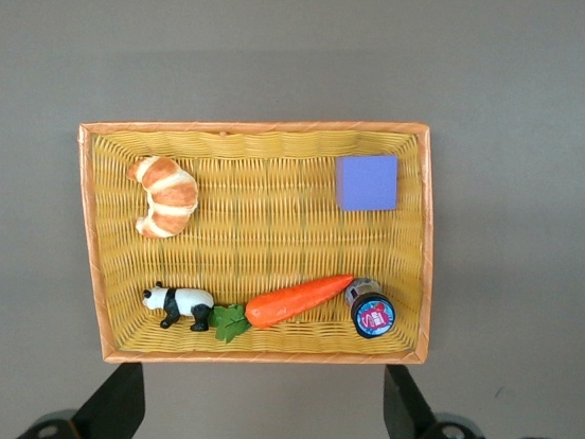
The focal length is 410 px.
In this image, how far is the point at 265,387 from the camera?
560 mm

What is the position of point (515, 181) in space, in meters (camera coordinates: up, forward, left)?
(0.048, 0.530, -0.287)

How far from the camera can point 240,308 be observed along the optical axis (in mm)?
513

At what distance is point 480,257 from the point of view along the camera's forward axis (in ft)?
1.775

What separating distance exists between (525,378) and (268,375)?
356mm

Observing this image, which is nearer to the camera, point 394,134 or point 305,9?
point 394,134

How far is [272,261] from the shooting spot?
1.751 feet

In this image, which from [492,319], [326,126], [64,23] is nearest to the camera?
[326,126]

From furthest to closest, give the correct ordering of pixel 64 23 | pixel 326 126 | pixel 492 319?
1. pixel 492 319
2. pixel 64 23
3. pixel 326 126

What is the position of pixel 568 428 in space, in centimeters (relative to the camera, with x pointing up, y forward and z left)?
(-29.7, 57.0, -39.1)

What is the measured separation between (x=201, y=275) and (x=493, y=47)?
465mm

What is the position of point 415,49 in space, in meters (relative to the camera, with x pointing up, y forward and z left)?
(0.209, 0.511, -0.152)

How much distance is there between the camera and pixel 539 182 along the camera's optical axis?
0.531 metres

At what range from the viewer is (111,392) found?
4.85 inches

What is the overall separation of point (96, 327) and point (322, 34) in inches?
18.93

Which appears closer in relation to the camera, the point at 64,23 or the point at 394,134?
the point at 394,134

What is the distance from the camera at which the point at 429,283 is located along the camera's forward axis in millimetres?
472

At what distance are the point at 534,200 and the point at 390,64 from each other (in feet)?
0.843

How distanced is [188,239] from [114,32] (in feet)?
0.882

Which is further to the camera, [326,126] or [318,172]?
[318,172]

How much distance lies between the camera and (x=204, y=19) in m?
0.506

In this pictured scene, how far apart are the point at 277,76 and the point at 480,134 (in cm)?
26.6

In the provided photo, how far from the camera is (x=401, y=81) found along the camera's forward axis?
0.515 m
